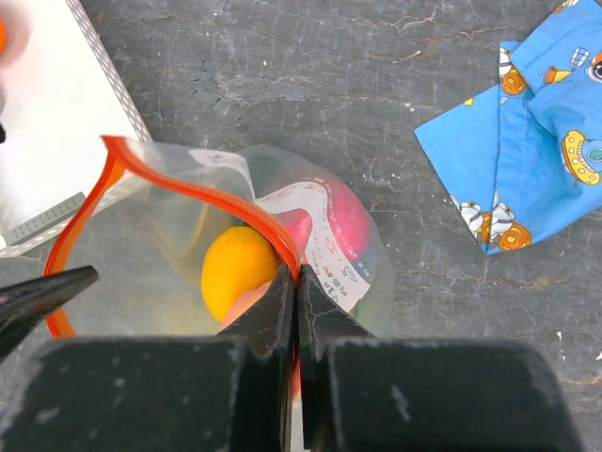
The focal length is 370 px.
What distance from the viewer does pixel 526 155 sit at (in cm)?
38.6

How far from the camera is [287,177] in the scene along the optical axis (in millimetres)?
388

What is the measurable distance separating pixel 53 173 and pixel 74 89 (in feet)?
0.314

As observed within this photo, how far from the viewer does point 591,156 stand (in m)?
0.344

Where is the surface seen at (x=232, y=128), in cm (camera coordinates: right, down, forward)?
(-7.4, -10.7, 39.8)

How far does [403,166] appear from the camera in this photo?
393mm

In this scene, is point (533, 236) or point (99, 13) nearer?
point (533, 236)

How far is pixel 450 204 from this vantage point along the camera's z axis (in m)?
0.390

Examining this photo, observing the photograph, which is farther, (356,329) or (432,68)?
(432,68)

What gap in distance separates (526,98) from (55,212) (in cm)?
47.6

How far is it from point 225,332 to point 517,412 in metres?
0.063

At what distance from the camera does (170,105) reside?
400mm

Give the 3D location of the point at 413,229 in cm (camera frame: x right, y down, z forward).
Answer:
(11.9, 0.2, 38.9)

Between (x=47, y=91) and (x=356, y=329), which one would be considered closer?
(x=356, y=329)

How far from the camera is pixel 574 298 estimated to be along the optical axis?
1.258 feet

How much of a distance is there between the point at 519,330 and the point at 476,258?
88mm

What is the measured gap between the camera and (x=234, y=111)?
1.308ft
